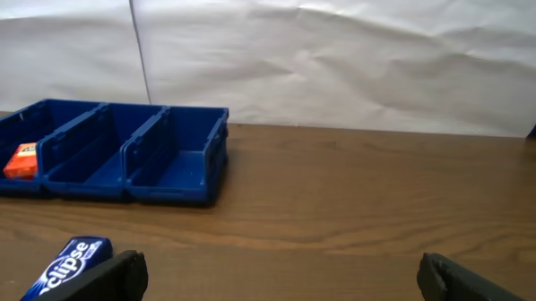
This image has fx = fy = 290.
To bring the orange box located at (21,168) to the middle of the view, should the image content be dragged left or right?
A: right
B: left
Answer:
A
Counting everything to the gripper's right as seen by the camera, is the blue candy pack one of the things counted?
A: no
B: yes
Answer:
A
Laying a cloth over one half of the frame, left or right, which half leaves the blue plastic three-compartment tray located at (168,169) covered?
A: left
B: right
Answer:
A
